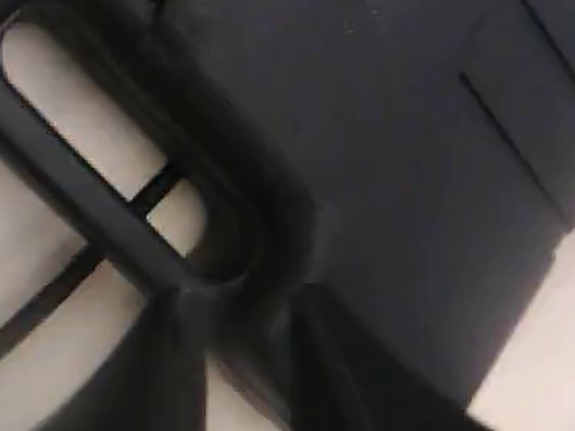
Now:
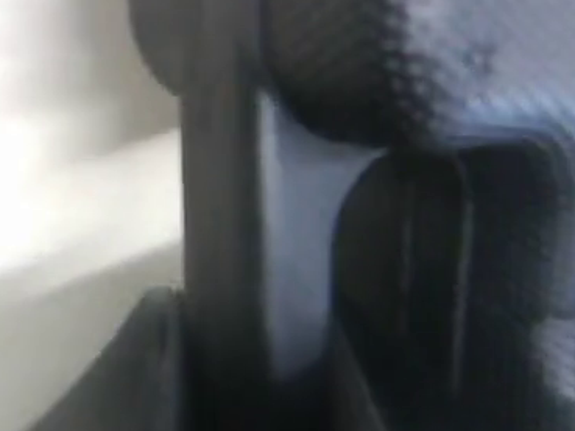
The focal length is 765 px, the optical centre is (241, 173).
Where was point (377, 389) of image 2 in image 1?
on the gripper
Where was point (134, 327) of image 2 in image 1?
on the gripper
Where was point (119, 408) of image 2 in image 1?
on the gripper
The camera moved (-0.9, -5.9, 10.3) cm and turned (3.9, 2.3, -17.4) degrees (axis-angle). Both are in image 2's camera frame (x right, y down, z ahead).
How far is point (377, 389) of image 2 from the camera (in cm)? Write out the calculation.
In image 1: it moves with the camera, so can't triangulate
Depth ≈ 8.3 cm
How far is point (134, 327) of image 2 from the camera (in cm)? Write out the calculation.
In image 1: it moves with the camera, so can't triangulate
Depth ≈ 10.1 cm
